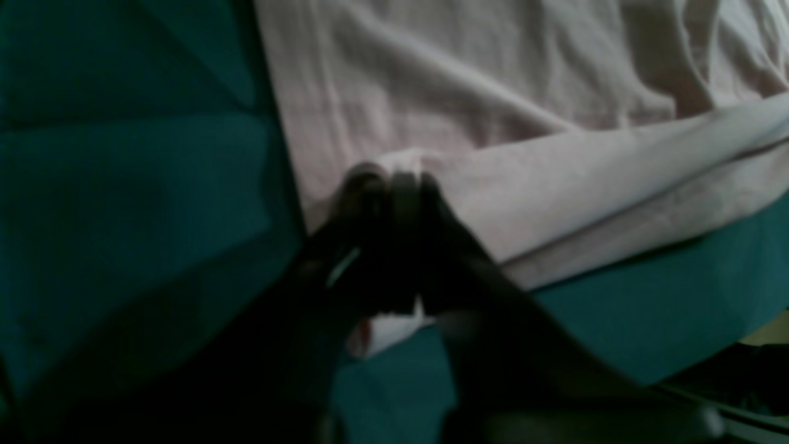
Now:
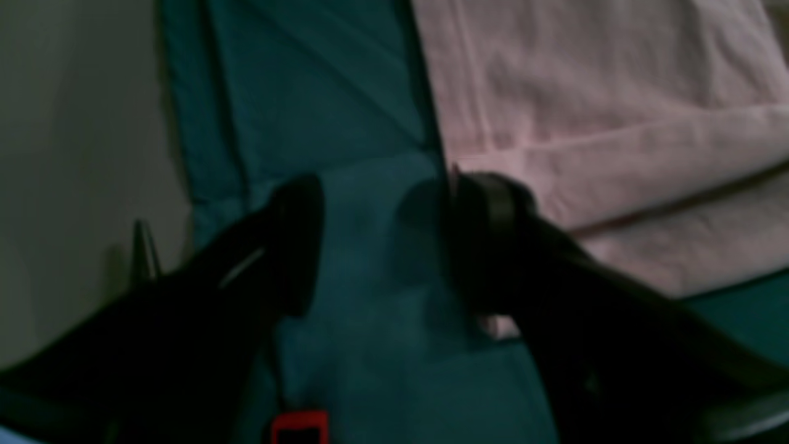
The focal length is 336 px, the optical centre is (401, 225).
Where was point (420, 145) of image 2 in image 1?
[248, 108]
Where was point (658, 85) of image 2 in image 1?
[511, 71]
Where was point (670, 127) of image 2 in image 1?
[523, 114]
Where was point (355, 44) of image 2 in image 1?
out of view
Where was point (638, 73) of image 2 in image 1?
[492, 56]
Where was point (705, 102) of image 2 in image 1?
[552, 93]
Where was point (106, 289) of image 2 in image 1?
out of view
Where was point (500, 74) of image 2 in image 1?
[349, 36]
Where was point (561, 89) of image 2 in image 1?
[417, 62]
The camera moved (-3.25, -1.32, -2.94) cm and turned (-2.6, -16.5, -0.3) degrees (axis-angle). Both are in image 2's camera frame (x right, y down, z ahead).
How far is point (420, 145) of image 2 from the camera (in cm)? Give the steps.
In image 1: (248, 108)
Lens distortion: small
Without the rotation = (248, 108) rotated by (2.6, 16.5, 0.3) degrees = (353, 100)
Disparity in x = 353 - 420 = -67 px
Pixels from centre = 353 - 401 = -48 px
Depth = (focal length · move right - pixels from centre · move ahead) / disparity = (336 · (-3.25) - (-48) · (-2.94)) / (-67) = (-1092 - 141.12) / (-67) = -1233.12 / (-67) = 18.4 cm
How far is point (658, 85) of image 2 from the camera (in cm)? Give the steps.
In image 1: (511, 71)
Lens distortion: small
Without the rotation = (511, 71) rotated by (2.6, 16.5, 0.3) degrees = (639, 27)
Disparity in y = 27 - 85 = -58 px
Pixels from centre = 27 - 225 = -198 px
Depth = (focal length · move down - pixels from centre · move ahead) / disparity = (336 · (-1.32) - (-198) · (-2.94)) / (-58) = (-443.52 - 582.12) / (-58) = -1025.64 / (-58) = 17.7 cm
